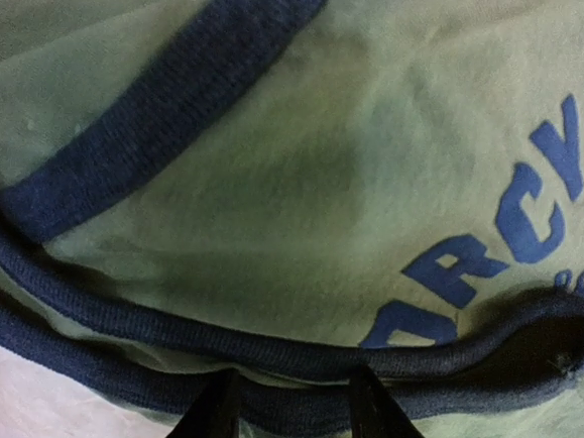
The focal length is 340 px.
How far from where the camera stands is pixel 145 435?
0.116 m

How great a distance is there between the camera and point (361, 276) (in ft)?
0.284

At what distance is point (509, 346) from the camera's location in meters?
0.103

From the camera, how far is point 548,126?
0.077 metres

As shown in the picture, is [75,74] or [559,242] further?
[559,242]

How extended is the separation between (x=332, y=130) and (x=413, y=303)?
0.173 ft

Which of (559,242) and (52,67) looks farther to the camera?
(559,242)

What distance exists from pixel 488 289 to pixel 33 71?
0.460 ft

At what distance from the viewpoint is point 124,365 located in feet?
0.299

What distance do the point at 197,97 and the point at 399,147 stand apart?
1.86 inches

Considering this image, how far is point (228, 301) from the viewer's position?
3.39 inches

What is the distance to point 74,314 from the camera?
0.081 m

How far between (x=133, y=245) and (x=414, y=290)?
7.5cm

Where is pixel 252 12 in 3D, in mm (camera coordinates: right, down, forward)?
(-8, -43, 62)

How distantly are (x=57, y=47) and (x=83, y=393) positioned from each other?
0.398 ft

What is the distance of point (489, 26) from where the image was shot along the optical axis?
67 millimetres

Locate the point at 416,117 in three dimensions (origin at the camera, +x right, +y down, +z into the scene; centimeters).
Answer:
(2.9, -2.4, 7.5)

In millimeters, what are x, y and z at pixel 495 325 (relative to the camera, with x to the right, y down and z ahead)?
(68, 36, 98)

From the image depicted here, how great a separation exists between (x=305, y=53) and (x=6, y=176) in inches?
3.32

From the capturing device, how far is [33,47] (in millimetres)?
60

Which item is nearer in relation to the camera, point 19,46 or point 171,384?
point 19,46
